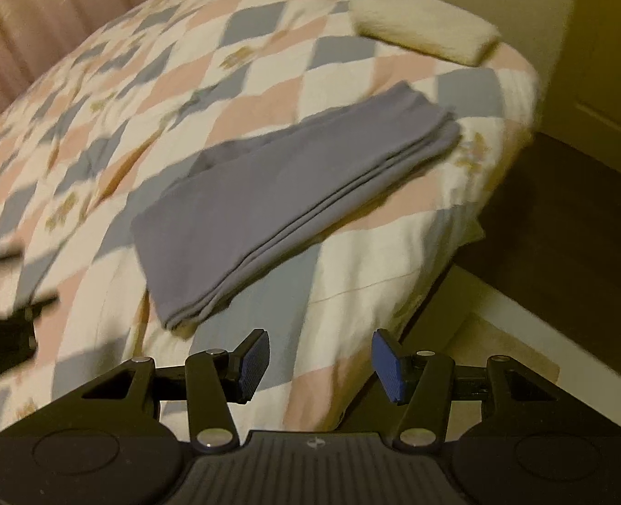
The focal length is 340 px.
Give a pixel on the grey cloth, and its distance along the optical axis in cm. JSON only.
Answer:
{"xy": [293, 187], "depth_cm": 38.7}

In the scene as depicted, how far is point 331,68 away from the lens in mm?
549

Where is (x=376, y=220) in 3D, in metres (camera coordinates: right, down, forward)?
(0.072, -0.035, 0.365)

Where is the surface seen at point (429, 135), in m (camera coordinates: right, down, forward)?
(0.148, -0.147, 0.393)

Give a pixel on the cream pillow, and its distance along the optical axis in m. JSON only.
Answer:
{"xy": [426, 24], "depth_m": 0.511}

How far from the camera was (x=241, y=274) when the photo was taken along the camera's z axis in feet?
1.111

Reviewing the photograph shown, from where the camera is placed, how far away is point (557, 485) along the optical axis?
3.5cm

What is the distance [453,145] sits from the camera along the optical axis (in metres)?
0.404

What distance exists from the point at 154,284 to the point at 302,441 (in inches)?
13.63

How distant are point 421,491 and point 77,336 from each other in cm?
43.7

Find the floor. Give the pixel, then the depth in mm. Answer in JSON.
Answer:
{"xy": [596, 233], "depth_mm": 920}

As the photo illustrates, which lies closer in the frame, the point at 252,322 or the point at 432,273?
the point at 252,322

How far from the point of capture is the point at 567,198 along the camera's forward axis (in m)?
1.009

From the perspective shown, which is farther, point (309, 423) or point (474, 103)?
point (474, 103)

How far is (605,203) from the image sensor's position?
97.0cm

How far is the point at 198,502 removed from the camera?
0.129 ft

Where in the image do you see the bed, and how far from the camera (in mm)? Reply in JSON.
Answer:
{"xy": [412, 242], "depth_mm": 359}

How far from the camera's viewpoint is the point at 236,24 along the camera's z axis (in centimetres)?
66.8

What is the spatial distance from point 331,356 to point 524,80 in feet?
2.019

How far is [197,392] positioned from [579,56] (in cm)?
147.7

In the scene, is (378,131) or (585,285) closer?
(378,131)
